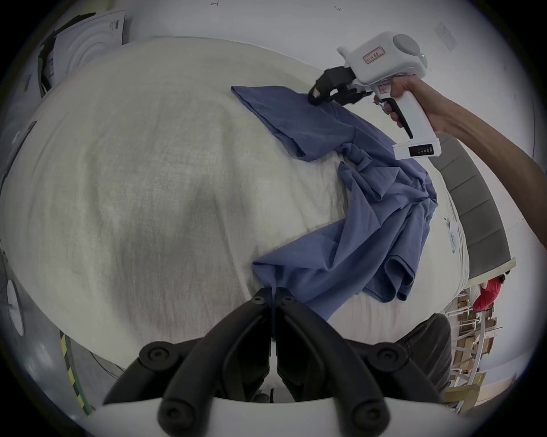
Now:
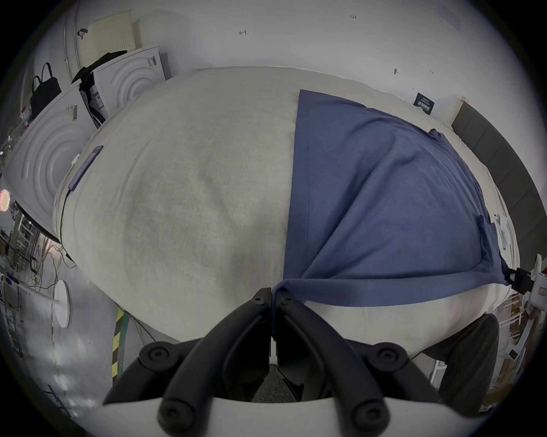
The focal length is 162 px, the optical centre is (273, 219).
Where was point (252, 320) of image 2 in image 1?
on the gripper
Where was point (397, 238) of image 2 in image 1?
[323, 241]
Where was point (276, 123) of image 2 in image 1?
[192, 86]
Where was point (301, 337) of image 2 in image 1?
on the gripper
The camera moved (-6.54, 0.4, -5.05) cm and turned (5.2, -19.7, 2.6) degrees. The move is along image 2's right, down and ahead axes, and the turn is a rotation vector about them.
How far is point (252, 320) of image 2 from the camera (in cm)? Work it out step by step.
Match in image 1: it moves with the camera, so can't triangulate
Estimated depth ≈ 7.2 cm
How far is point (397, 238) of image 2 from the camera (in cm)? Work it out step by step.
Match in image 1: (323, 241)
Lens distortion: too large to triangulate
Estimated depth ≈ 16.6 cm
